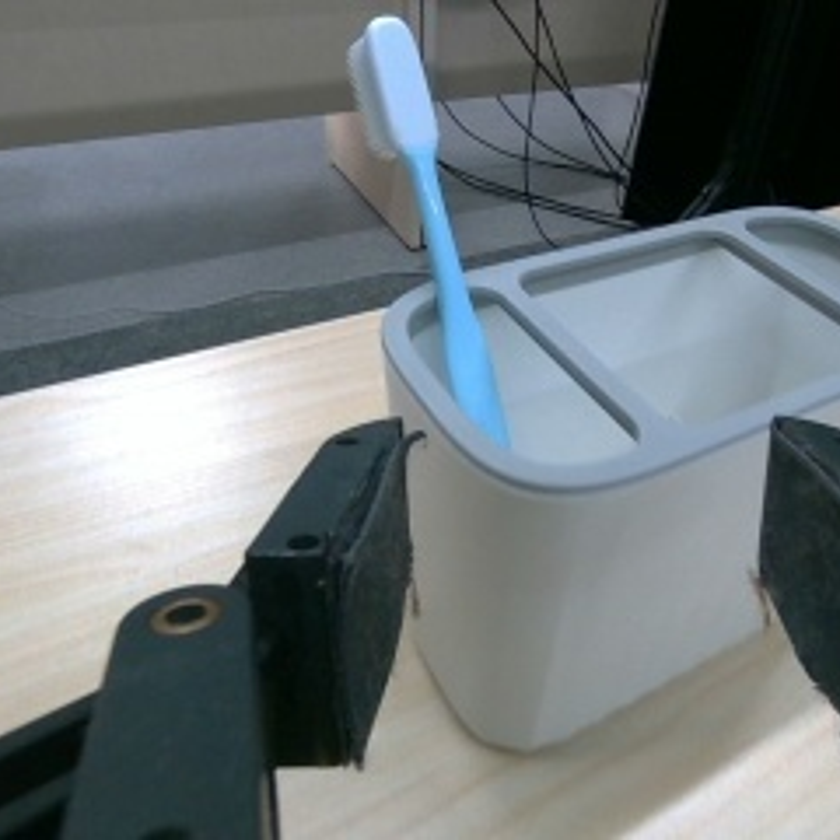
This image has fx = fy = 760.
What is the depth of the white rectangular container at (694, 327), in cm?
22.6
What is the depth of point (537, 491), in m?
0.14
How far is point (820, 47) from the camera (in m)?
1.23
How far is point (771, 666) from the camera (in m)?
0.24
